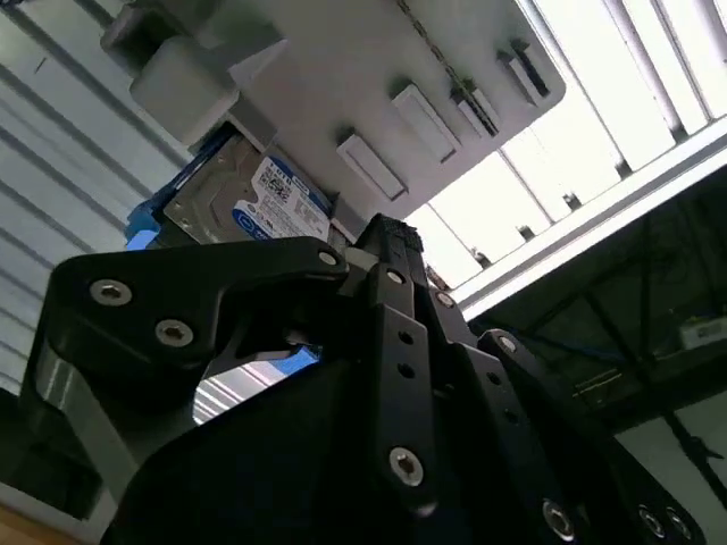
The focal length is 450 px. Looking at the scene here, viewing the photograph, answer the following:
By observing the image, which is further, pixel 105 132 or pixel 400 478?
pixel 105 132

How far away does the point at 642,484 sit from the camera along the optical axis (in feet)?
0.287

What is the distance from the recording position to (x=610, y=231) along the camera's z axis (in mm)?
344

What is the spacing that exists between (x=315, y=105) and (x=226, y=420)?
0.260 metres

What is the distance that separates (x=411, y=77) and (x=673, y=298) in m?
1.427

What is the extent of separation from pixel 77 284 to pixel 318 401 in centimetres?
4.3

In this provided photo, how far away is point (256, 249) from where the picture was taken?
10.2 cm

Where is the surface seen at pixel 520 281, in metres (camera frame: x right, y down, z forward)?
(0.132, 0.009, 0.372)

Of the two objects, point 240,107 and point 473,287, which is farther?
point 473,287

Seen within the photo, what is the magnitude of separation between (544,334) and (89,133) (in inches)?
52.64

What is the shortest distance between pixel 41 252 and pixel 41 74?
14.7 centimetres

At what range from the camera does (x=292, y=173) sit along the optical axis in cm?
29.8

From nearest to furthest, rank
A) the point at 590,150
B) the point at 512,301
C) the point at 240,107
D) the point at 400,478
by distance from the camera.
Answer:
the point at 400,478, the point at 240,107, the point at 590,150, the point at 512,301

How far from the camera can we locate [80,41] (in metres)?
0.284

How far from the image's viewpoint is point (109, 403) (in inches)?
2.60

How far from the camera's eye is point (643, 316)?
136.9cm

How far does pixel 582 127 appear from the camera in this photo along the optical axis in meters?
0.305

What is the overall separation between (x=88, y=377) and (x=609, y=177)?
349mm

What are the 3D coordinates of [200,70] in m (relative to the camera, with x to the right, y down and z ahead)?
(-0.057, -0.070, 0.158)

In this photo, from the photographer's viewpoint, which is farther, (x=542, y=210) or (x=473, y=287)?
(x=473, y=287)

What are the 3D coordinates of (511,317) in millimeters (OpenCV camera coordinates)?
(462, 144, 1384)

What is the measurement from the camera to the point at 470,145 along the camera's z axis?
30.5 centimetres

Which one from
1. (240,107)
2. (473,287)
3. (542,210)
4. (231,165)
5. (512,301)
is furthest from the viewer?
(512,301)
